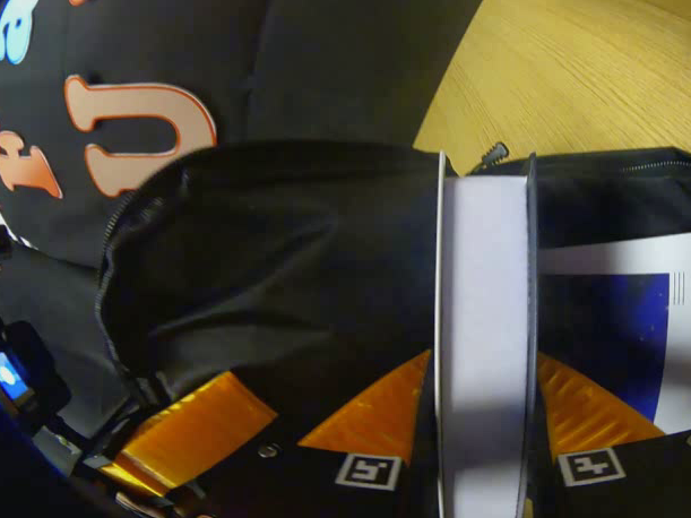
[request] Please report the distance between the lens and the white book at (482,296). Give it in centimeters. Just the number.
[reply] 11.3
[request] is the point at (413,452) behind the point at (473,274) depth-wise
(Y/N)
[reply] N
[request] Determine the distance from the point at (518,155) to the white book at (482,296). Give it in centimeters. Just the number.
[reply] 27.8
